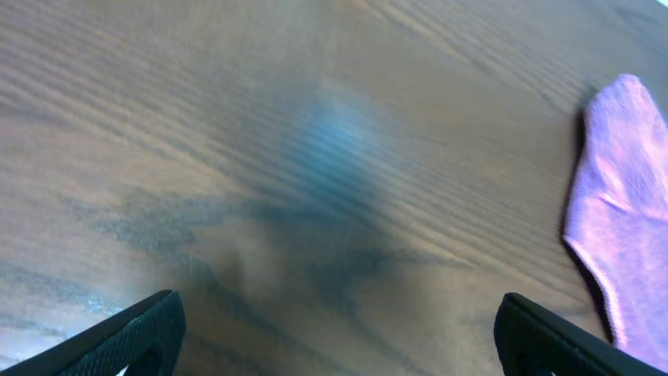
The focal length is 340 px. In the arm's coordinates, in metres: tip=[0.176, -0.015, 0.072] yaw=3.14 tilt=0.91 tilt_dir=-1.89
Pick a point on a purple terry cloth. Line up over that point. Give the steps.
Purple terry cloth: at (616, 234)
Where the gripper would land: (272, 316)
Error right in the image ≈ 0.284 m
Error up in the image ≈ 0.068 m
Image right, in the arm's axes = (cos(yaw), sin(yaw)) = (cos(3.14), sin(3.14)) = (-1.000, 0.002)
Image up, in the arm's axes = (-sin(yaw), cos(yaw)) = (-0.002, -1.000)
Move = error right × image right + error up × image up = 0.284 × (-1.000, 0.002) + 0.068 × (-0.002, -1.000) = (-0.284, -0.067) m
Target = tip + move = (0.176, -0.015) + (-0.284, -0.067) = (-0.108, -0.082) m
Length of the move = √((-0.284)² + (-0.067)²) = 0.292 m
Lined up before the move (within 0.02 m)? 0.292 ≥ 0.02, so no
